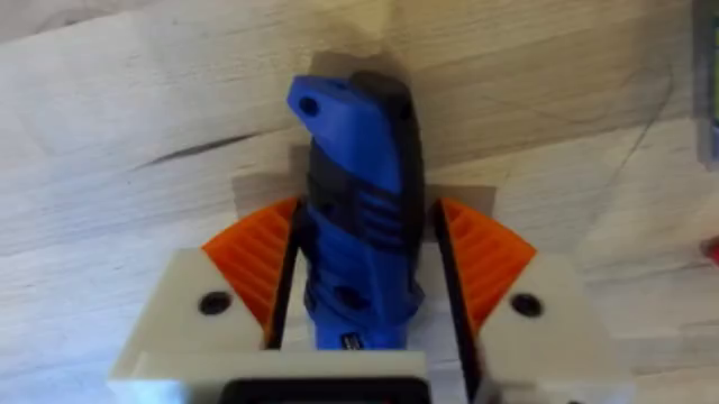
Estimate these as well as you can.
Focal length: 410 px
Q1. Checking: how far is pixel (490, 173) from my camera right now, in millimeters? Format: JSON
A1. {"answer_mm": 193}

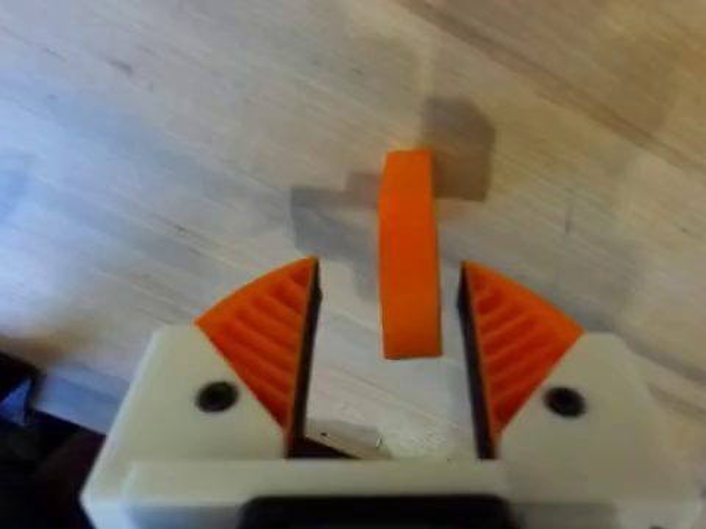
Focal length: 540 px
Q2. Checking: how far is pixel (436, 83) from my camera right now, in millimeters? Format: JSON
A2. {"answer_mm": 214}

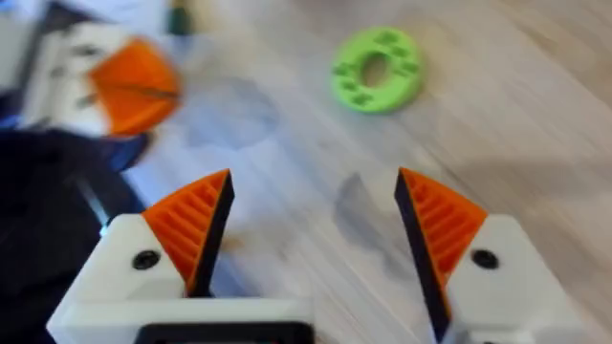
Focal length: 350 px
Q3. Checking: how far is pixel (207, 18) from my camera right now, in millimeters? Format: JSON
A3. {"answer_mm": 449}

